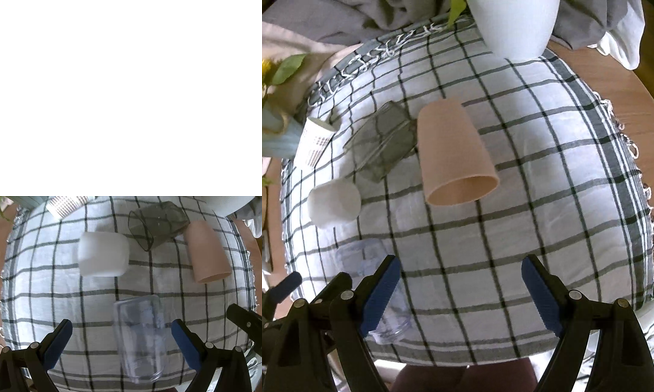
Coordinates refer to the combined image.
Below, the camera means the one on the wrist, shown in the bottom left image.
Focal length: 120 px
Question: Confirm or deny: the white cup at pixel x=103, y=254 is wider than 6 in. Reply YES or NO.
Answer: NO.

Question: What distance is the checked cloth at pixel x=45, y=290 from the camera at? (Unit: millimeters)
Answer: 198

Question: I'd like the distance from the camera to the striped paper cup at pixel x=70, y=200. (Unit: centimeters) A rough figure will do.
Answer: 18

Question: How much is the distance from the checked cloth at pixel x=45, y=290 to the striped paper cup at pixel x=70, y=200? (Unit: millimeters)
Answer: 184

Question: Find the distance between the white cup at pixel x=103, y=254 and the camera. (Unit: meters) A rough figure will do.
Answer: 0.15

